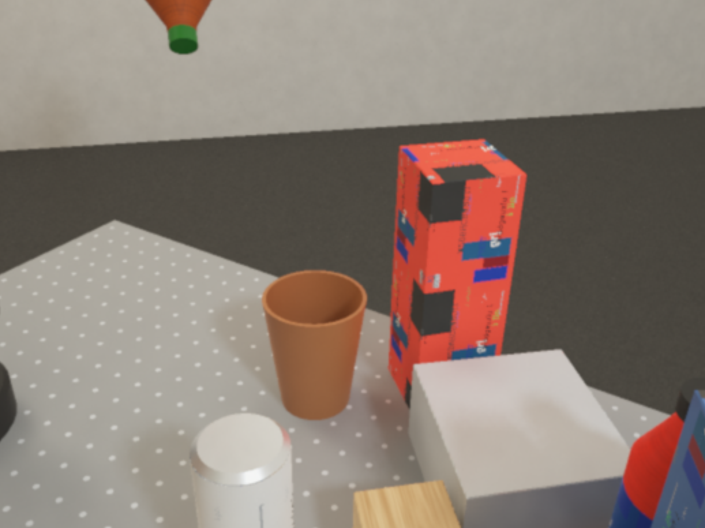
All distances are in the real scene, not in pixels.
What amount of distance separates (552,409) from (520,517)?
8.5 centimetres

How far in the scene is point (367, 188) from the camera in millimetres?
2492

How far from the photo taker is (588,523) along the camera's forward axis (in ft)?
1.563

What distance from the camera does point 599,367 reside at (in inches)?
65.13

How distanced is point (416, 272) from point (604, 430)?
175 millimetres

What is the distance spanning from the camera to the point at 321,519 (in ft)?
1.696

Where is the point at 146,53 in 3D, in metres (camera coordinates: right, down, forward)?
(-0.736, -0.753, 2.676)

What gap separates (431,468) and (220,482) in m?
0.198

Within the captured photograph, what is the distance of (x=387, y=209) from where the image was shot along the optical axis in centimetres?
235.7

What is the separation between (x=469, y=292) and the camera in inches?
21.83

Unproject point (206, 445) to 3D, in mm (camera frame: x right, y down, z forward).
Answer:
(-77, 96, 391)

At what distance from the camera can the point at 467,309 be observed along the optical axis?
1.843 ft

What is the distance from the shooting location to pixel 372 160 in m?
2.717

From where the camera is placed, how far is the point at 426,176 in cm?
51.0

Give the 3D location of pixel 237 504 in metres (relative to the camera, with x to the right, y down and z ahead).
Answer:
(-0.058, 0.123, 0.379)
